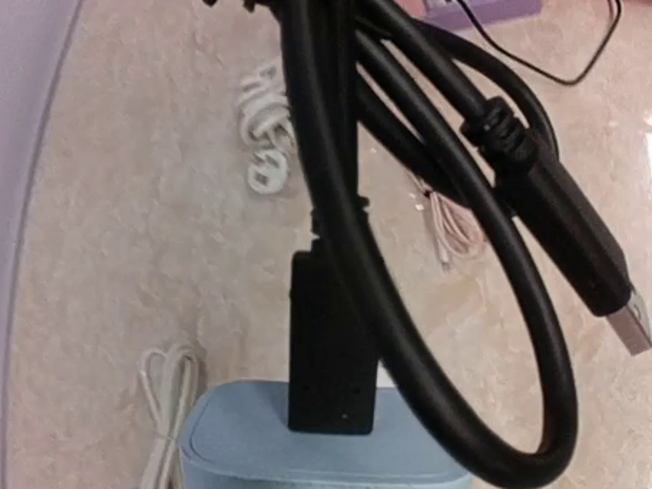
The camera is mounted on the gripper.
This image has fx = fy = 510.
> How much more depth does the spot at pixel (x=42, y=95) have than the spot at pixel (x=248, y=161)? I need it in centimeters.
15.4cm
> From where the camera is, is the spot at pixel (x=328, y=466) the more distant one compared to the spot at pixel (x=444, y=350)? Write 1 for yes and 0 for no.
0
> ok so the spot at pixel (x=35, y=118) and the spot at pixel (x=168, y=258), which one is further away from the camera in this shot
the spot at pixel (x=35, y=118)
